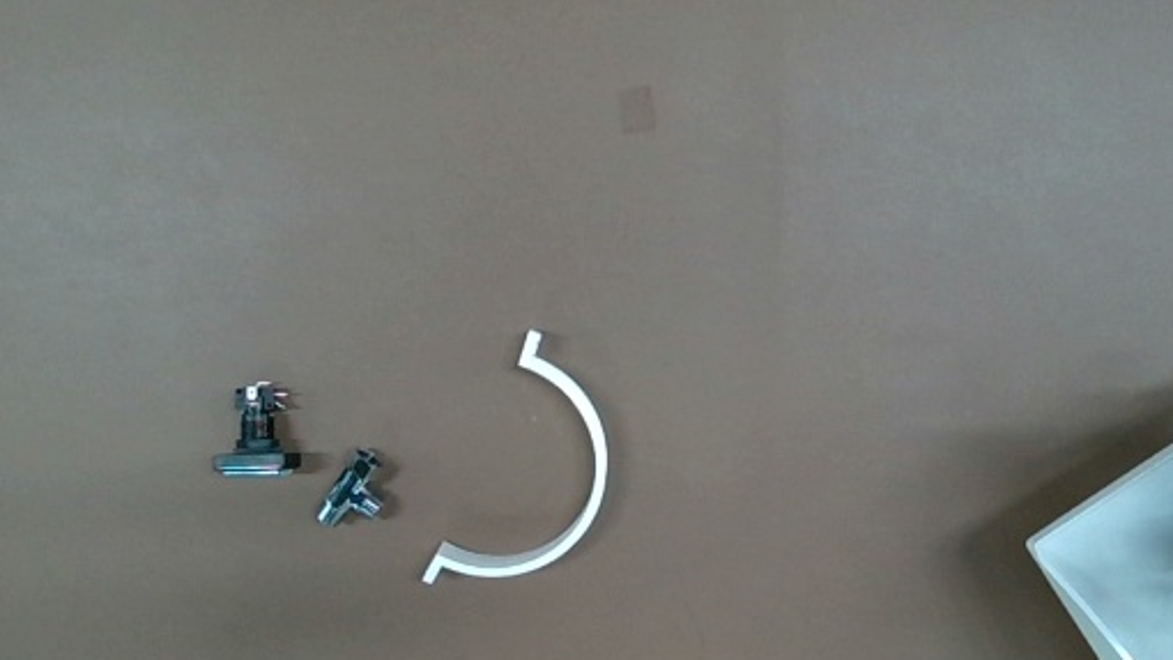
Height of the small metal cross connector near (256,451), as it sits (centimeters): 2
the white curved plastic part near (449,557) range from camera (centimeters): 64
